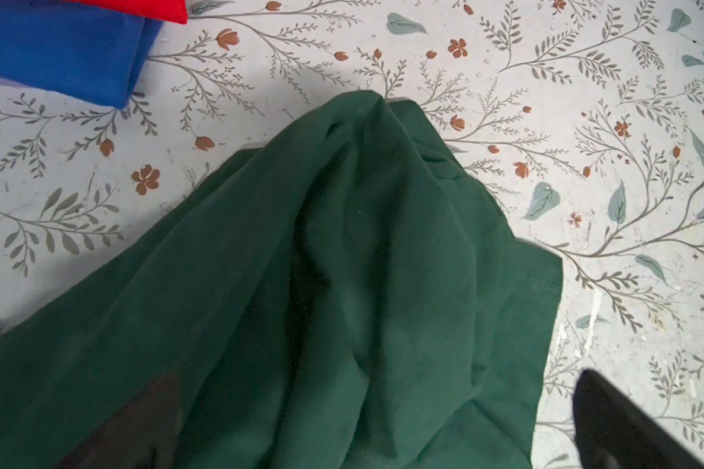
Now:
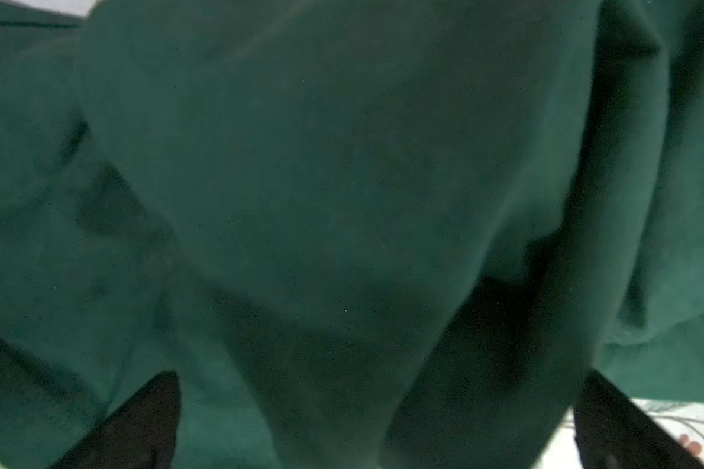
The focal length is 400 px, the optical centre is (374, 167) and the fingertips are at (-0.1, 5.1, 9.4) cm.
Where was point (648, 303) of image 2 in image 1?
[395, 437]
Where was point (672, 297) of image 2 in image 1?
[411, 426]
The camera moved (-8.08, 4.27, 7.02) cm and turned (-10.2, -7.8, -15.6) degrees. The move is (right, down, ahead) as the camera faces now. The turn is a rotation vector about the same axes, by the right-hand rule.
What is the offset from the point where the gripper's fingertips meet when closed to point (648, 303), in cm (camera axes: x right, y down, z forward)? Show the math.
Match in image 1: (395, 437)
Lens distortion: small
With the camera's turn undone = (395, 437) rotated by (10.2, 7.8, 15.6) degrees = (387, 348)
Disparity in x = 387 − 648 = -261 px
Pixels from centre = 387 − 374 = 13 px
Depth = (focal length × move right − pixels from centre × move ahead) ÷ disparity = (400 × (-8.08) − 13 × 7.02) ÷ (-261) = (-3232 − 91.26) ÷ (-261) = -3323.26 ÷ (-261) = 12.7 cm
Right of the camera ≈ 8.7 cm
Down from the camera ≈ 4.0 cm
Offset = (right, down, depth) − fingertips = (8.7, 4.0, 12.7) − (-0.1, 5.1, 9.4) = (8.8, -1.1, 3.3) cm
Would closing now pinch that exact spot? no
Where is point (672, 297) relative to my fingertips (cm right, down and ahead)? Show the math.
Match in image 1: (411, 426)
Lens distortion: small
With the camera's turn undone = (411, 426) rotated by (10.2, 7.8, 15.6) degrees = (404, 344)
Disparity in x = 404 − 672 = -268 px
Pixels from centre = 404 − 374 = 30 px
Depth = (focal length × move right − pixels from centre × move ahead) ÷ disparity = (400 × (-8.08) − 30 × 7.02) ÷ (-268) = (-3232 − 210.6) ÷ (-268) = -3442.6 ÷ (-268) = 12.8 cm
Right of the camera ≈ 9.6 cm
Down from the camera ≈ 3.9 cm
Offset = (right, down, depth) − fingertips = (9.6, 3.9, 12.8) − (-0.1, 5.1, 9.4) = (9.7, -1.2, 3.4) cm
Would closing now pinch that exact spot? no
